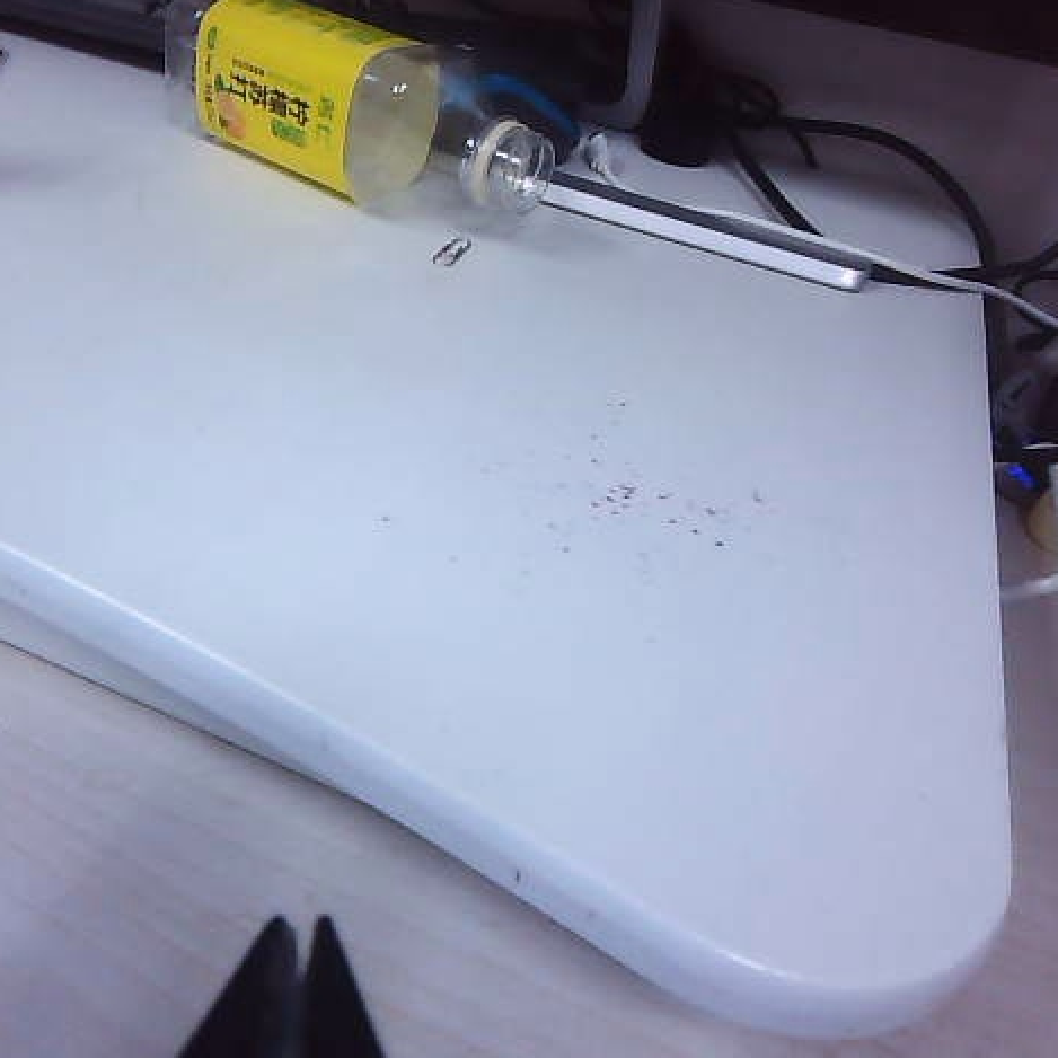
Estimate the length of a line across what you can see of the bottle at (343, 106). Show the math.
Actual size ≈ 17.2 cm
Endpoints: (165, 45), (547, 177)
Size in pixels = √((547 − 165)² + (177 − 45)²) = 404 px
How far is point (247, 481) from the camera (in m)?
0.263
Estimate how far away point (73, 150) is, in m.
0.420
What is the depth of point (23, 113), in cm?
44.3
